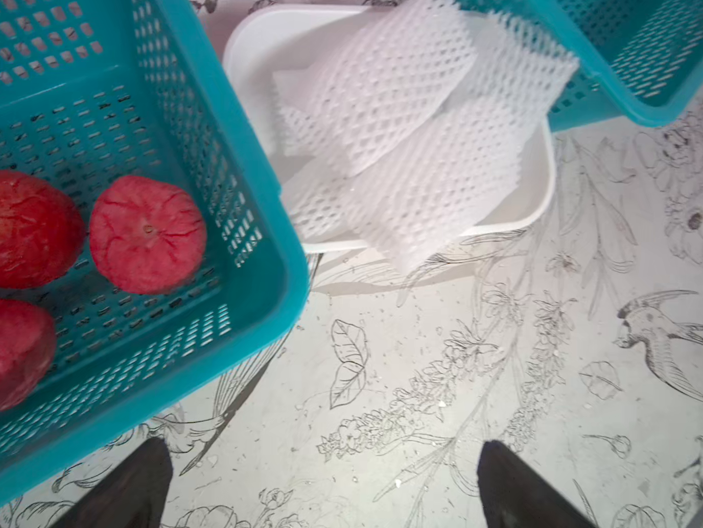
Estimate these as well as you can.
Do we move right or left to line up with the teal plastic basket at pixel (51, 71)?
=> Left
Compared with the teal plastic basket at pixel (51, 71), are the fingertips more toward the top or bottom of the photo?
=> Bottom
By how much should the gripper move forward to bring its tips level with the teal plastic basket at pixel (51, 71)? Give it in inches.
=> 8.6 inches
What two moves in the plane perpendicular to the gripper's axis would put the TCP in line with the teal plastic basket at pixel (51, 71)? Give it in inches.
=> Left: 7.8 inches, up: 3.7 inches
